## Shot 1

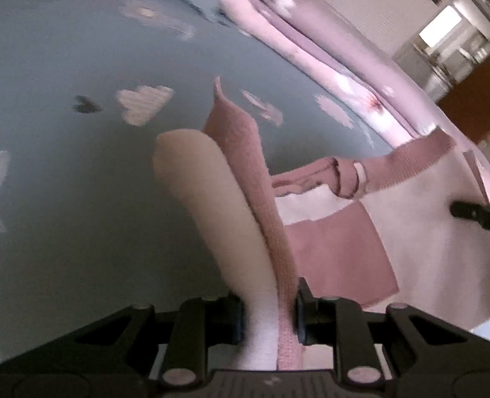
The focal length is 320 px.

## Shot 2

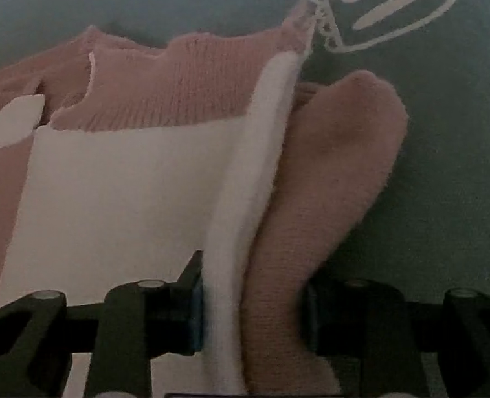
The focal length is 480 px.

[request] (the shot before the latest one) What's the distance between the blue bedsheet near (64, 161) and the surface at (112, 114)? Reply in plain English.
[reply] That's roughly 11.4 cm.
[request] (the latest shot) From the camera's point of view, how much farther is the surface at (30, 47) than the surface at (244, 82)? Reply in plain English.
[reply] by 13.0 cm
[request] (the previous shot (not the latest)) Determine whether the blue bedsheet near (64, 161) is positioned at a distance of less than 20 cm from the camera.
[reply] no
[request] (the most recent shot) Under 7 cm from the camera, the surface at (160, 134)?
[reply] no
